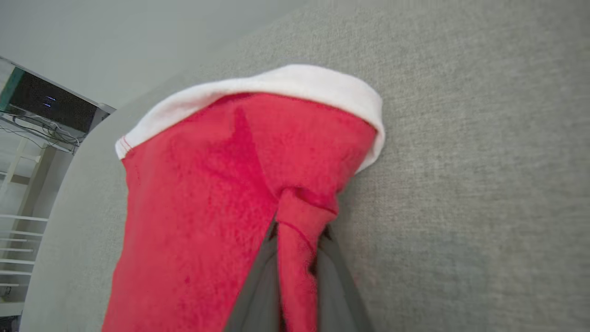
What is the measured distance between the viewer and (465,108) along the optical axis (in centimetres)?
8.7

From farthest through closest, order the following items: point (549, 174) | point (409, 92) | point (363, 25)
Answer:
point (363, 25)
point (409, 92)
point (549, 174)

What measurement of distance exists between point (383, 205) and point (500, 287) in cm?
4.3

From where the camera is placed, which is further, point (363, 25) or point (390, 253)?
point (363, 25)

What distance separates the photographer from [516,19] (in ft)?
0.286

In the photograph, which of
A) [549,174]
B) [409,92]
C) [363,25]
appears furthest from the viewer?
[363,25]

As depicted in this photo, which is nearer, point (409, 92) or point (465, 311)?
point (465, 311)

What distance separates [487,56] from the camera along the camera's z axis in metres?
0.089

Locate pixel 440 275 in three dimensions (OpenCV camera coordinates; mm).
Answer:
(48, 30, 73)

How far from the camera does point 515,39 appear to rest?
85 millimetres

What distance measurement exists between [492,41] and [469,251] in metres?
0.087

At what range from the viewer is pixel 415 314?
0.074 m

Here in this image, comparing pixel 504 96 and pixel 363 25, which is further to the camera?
pixel 363 25

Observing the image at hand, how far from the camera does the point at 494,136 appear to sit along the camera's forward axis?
0.256ft

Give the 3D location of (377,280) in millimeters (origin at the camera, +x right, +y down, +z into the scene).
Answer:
(30, 35, 83)

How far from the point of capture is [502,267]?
0.066m

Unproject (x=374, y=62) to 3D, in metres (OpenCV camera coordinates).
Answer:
(0.043, -0.066, 0.122)

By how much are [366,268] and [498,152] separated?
6.1 cm

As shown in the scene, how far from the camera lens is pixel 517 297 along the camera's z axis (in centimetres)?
6.1

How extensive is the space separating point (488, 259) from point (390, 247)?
29mm

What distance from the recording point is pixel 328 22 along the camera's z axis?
158 mm

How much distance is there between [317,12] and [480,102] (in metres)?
0.141

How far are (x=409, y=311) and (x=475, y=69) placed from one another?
9.7cm
